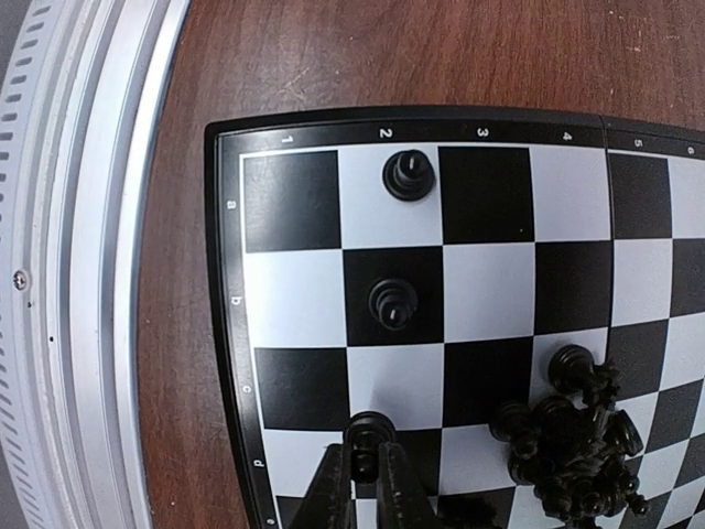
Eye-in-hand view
Need to know how much deeper the surface at (96, 347) is than the surface at (339, 166). Answer in centimeters. Just the number. Answer: 3
The surface at (133, 348) or the surface at (654, 305), which one's closer? Answer: surface at (654, 305)
Please tell me the depth of the surface at (578, 419) as seen from the camera. Answer in centimeters. Just the number. Answer: 10
dist the surface at (654, 305) to the surface at (573, 278) in centimeters? Just the number. Answer: 4
please estimate depth for the surface at (573, 278)
Answer in centimeters. Just the number. Answer: 11
does the surface at (307, 323) sit further than 20 cm away from the lens Answer: No
